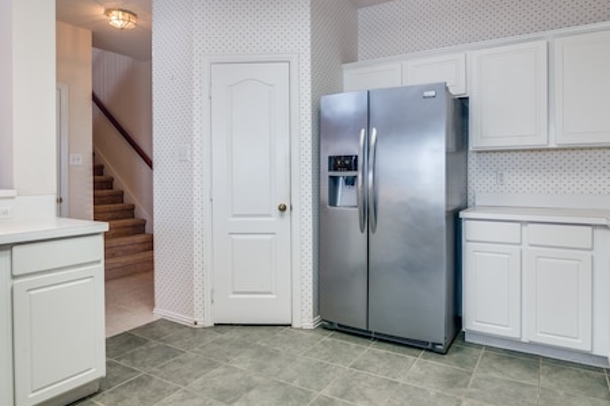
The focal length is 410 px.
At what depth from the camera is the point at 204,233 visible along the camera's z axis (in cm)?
318

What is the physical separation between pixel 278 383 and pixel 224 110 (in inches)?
76.5

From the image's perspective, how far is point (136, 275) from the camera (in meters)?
4.83

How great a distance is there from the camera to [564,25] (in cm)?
291

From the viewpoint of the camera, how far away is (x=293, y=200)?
3.13 m

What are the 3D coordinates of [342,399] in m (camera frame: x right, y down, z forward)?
(0.19, 1.01, 2.19)

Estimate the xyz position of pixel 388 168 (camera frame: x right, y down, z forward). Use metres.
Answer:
(0.57, -0.24, 2.77)

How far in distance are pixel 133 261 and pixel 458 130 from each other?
12.8 ft

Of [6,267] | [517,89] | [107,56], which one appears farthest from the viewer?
[107,56]

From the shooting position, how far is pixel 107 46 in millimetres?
4955

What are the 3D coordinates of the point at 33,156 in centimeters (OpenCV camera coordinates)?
(-161, -28, 237)

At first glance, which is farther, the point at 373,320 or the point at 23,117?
the point at 373,320

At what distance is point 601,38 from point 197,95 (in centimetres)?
281

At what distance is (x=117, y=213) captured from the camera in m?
5.57

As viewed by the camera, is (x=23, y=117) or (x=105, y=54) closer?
(x=23, y=117)

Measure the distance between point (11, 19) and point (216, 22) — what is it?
1330 millimetres

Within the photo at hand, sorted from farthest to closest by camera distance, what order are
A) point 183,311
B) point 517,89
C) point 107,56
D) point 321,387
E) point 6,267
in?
point 107,56, point 183,311, point 517,89, point 321,387, point 6,267

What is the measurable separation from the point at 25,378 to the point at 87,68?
3.49m

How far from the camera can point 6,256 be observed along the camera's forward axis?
5.86 ft

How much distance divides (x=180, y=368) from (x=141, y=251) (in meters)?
3.04

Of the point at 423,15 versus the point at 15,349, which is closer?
the point at 15,349

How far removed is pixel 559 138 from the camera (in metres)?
2.70

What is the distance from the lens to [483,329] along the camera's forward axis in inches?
109
